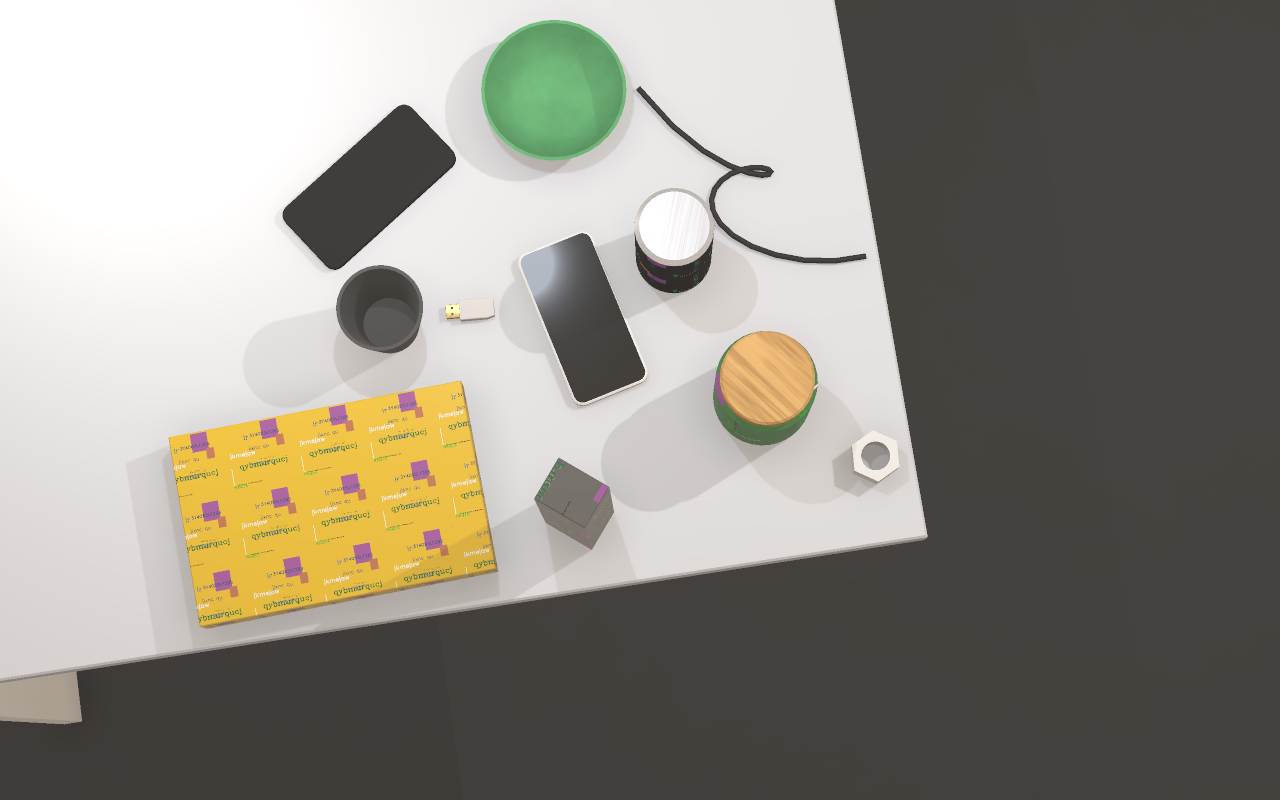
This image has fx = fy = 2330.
> Let me check the distance from the spot at pixel column 1183, row 675 to the box located at column 332, row 505. Give it in m.
1.12
> Camera-to-cup located at column 380, row 309 range? Give it in m.
2.03
> Distance of the spot at pixel column 128, row 278 from the lens? Give it in m.
2.04
> The spot at pixel column 1183, row 675 is it farther from camera than the spot at pixel column 613, row 381? True or false?
True
> Which is the far one, the spot at pixel column 1276, row 583 or the spot at pixel column 387, row 494?
spot at pixel column 1276, row 583
> The box located at column 332, row 505 — depth? Give it in m.
1.97
